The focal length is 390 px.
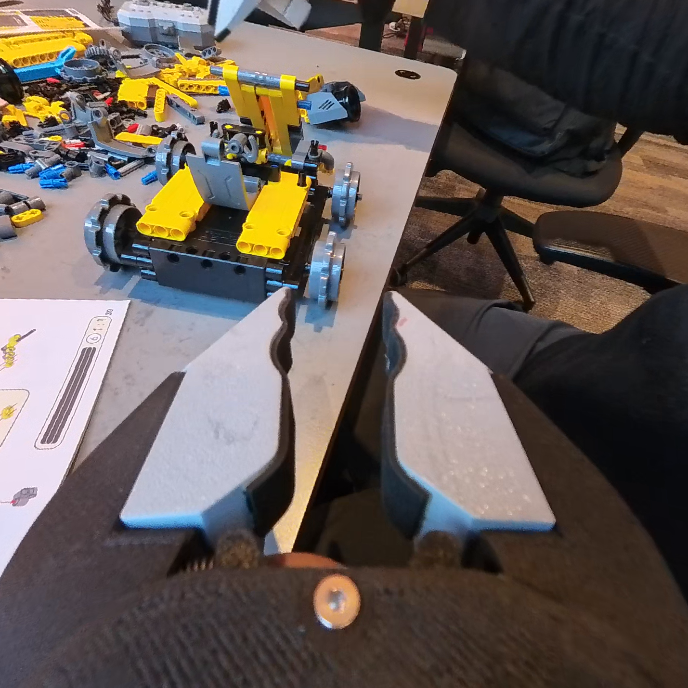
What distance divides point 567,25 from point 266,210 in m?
0.286

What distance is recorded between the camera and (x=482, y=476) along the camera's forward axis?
0.071 meters

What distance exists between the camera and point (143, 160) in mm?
282

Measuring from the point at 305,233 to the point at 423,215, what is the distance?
139.4 cm

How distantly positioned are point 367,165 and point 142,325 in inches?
9.21

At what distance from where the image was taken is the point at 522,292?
1.184 m

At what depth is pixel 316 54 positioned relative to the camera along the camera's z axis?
515mm

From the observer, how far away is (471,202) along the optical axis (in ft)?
4.198

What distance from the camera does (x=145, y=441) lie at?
76mm

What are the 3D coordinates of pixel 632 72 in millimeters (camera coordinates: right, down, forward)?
(223, -210, 293)

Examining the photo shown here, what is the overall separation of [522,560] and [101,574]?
0.202ft

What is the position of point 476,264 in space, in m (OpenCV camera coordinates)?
(0.477, -0.290, 1.382)

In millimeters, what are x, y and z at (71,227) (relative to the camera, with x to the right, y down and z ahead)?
(-164, -71, 230)

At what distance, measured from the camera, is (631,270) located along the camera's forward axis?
35.0cm

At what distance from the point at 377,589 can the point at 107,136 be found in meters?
0.347

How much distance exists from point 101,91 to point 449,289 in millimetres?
1091

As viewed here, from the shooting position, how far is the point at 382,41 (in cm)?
63.4

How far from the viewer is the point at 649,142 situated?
2.421 m
